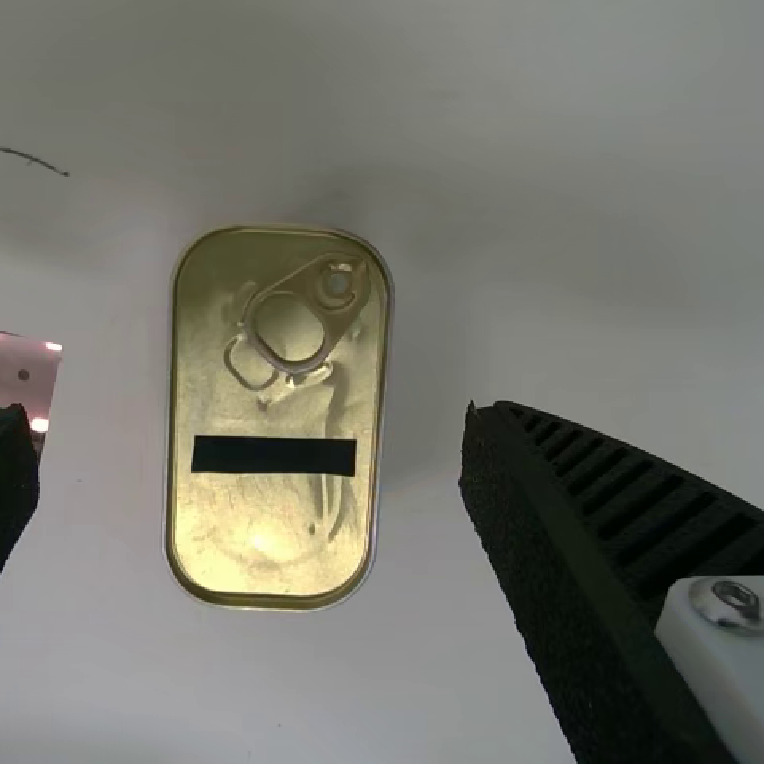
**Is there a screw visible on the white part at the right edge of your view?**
Yes, there is.

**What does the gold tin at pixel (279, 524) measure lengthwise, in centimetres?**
9.9

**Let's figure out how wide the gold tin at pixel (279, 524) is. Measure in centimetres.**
5.4

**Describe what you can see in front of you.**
A gold-coloured rectangular tin with rounded corners and a ring pull lies on a plain, pale surface, with a black strip across its lid. Dark gripper fingers reach in from the left and right edges. A small pinkish piece is partly visible at the left edge, and there is a thin dark mark on the surface above it.

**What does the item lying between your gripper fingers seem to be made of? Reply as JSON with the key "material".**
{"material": "metal"}

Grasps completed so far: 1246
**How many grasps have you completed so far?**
1246 grasps

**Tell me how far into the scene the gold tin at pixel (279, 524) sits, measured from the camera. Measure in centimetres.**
16.3

